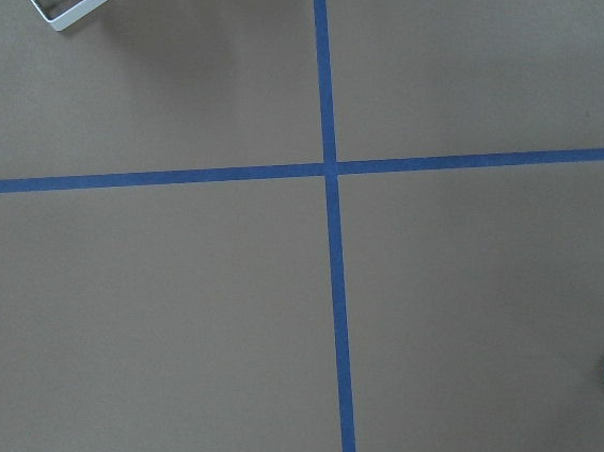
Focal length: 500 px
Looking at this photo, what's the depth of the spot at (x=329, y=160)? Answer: That's 38 centimeters.
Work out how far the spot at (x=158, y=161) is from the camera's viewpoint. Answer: I'd say 38 centimeters.
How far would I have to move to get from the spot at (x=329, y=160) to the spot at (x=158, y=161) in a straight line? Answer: I get 13 centimeters.
